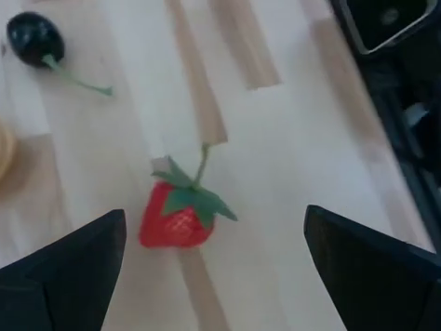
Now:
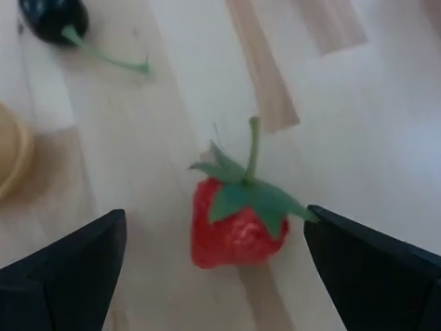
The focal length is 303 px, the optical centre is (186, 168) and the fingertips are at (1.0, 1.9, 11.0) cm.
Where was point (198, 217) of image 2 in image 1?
[151, 211]
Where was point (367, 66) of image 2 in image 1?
[281, 101]
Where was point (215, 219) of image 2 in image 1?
[165, 214]
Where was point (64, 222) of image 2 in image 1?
[38, 211]
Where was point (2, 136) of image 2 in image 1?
out of view
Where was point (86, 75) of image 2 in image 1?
[60, 93]
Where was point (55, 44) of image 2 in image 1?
[33, 65]
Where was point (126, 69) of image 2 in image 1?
[94, 90]
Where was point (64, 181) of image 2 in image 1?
[40, 178]
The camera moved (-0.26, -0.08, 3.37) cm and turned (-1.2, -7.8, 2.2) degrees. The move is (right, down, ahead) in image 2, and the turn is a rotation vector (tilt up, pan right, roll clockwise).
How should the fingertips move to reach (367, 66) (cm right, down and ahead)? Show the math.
Same point in image 1: (281, 101)
Lens distortion: small
Without the rotation = (281, 101) rotated by (1.2, 7.8, -2.2) degrees = (326, 86)
Disparity in x = 326 − 367 = -41 px
Pixels from centre = 326 − 186 = 140 px
Depth = (focal length × move right − pixels from centre × move ahead) / disparity = (303 × (-0.26) − 140 × 3.37) / (-41) = (-78.78 − 471.8) / (-41) = -550.58 / (-41) = 13.4 cm
Right of the camera = (x − centre x) × depth / focal length = (367 − 186) × 13.4 / 303 = 8.0 cm
Down from the camera = (y − centre y) × depth / focal length = (66 − 168) × 13.4 / 303 = -4.5 cm
From the fingertips = (right, down, depth) − fingertips = (8.0, -4.5, 13.4) − (1.0, 1.9, 11.0) = (7.0, -6.4, 2.4) cm
If I closed now, would that point be between the fingertips? no
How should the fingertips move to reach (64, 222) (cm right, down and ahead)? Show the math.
Same point in image 1: (38, 211)
Lens distortion: small
Without the rotation = (38, 211) rotated by (1.2, 7.8, -2.2) degrees = (88, 207)
Disparity in x = 88 − 64 = 24 px
Pixels from centre = 88 − 186 = -98 px
Depth = (focal length × move right − pixels from centre × move ahead) / disparity = (303 × (-0.26) − (-98) × 3.37) / 24 = (-78.78 − (-330.26)) / 24 = 251.48 / 24 = 10.5 cm
Right of the camera = (x − centre x) × depth / focal length = (64 − 186) × 10.5 / 303 = -4.2 cm
Down from the camera = (y − centre y) × depth / focal length = (222 − 168) × 10.5 / 303 = 1.9 cm
From the fingertips = (right, down, depth) − fingertips = (-4.2, 1.9, 10.5) − (1.0, 1.9, 11.0) = (-5.2, 0.0, -0.5) cm
If I closed now, would that point be between the fingertips? no
